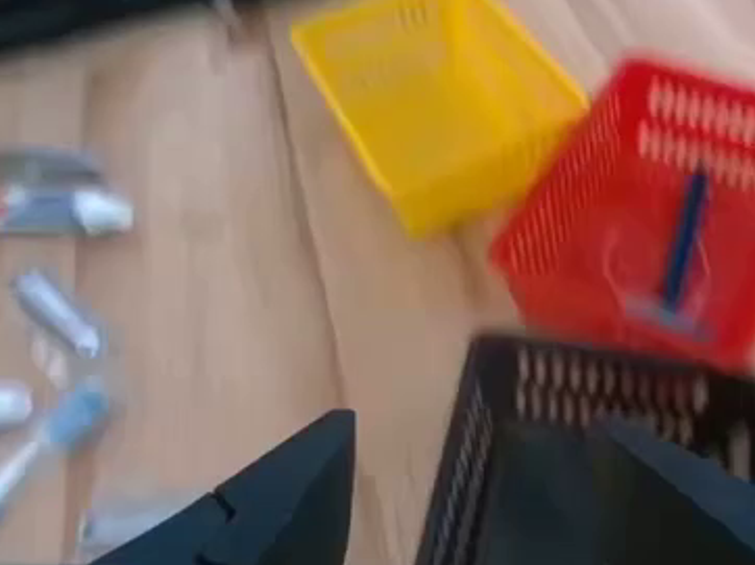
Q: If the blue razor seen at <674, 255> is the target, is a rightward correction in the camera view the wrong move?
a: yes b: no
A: b
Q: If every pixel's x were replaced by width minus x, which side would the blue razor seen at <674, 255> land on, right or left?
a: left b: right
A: a
